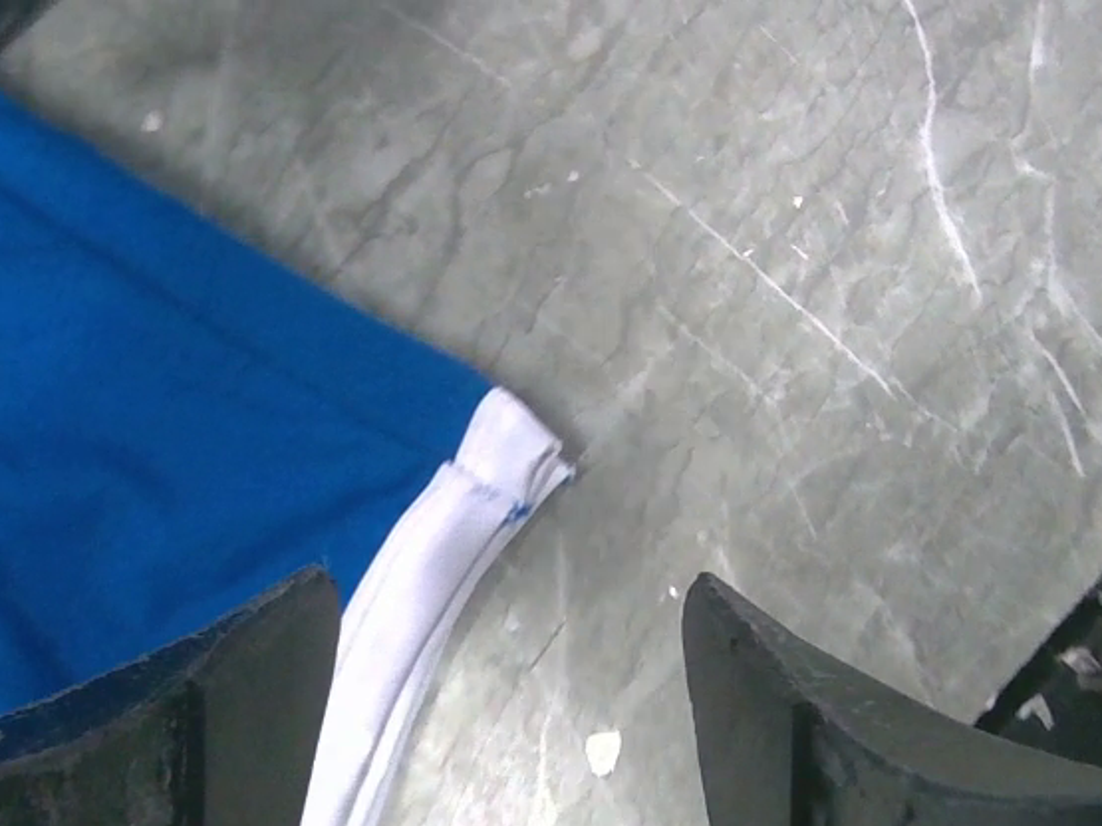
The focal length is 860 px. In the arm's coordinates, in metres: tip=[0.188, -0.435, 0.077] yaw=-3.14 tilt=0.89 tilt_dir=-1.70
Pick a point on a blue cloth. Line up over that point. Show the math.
Blue cloth: at (56, 421)
Where the gripper would land: (480, 554)
Offset right in the image ≈ -0.092 m
Offset up in the image ≈ 0.028 m
Image right, in the arm's axes = (cos(yaw), sin(yaw)) = (cos(-3.14), sin(-3.14)) = (-1.000, -0.002)
Image up, in the arm's axes = (-sin(yaw), cos(yaw)) = (0.002, -1.000)
Move = offset right * image right + offset up * image up = -0.092 * (-1.000, -0.002) + 0.028 * (0.002, -1.000) = (0.092, -0.028) m
Goal = tip + move = (0.188, -0.435) + (0.092, -0.028) = (0.280, -0.463) m
Length of the move = sqrt(0.092^2 + (-0.028)^2) = 0.096 m
Lined up to begin with (within 0.02 m)? 0.096 >= 0.02, so no
